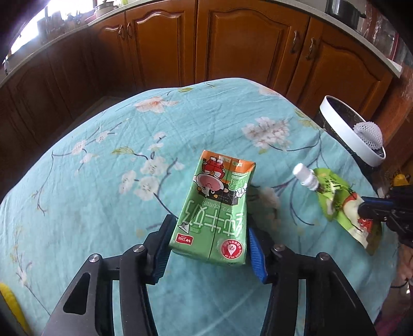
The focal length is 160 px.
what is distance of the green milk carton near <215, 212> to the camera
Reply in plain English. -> Approximately 97 mm.
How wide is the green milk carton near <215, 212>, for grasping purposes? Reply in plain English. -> Something like 38 mm.
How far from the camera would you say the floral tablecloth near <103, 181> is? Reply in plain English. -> Roughly 124 mm from the viewpoint.
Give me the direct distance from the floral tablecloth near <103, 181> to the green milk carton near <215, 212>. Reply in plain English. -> Approximately 103 mm.
